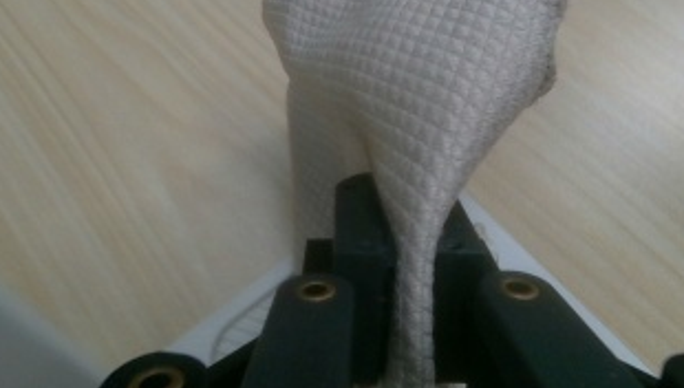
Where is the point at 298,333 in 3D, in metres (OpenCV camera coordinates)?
(-0.005, 0.018, 0.061)

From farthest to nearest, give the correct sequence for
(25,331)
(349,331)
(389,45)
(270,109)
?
1. (270,109)
2. (25,331)
3. (389,45)
4. (349,331)

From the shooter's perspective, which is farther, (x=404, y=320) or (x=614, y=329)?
(x=614, y=329)

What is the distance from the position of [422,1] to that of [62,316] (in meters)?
0.144

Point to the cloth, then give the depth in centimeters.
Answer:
(431,82), 8.2 centimeters

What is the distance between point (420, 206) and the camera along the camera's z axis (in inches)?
3.21

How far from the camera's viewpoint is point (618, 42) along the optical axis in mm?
233

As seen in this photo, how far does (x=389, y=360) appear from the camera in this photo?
0.266 feet

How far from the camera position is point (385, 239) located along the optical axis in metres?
0.081

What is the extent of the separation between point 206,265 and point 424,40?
0.113 metres

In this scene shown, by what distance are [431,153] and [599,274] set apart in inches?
4.85

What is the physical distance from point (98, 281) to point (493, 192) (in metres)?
0.145

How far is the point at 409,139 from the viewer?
0.084 m

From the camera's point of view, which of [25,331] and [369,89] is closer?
[369,89]

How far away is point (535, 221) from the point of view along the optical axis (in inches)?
7.08

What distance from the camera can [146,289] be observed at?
15.9cm

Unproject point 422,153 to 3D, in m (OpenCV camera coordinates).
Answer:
(0.014, -0.007, 0.082)

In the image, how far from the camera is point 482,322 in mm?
69
